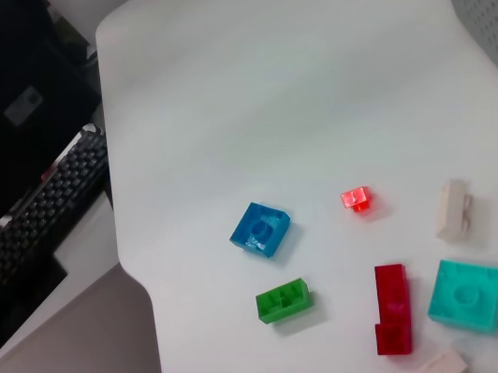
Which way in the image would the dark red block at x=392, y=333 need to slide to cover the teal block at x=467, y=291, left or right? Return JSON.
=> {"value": "right"}
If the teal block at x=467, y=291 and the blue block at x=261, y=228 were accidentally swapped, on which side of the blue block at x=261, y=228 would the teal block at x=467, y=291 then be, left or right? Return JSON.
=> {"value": "left"}
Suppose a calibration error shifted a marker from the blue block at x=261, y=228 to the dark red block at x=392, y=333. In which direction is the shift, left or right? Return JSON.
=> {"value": "right"}
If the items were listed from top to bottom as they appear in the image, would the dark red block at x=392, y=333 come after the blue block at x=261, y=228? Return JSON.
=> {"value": "yes"}
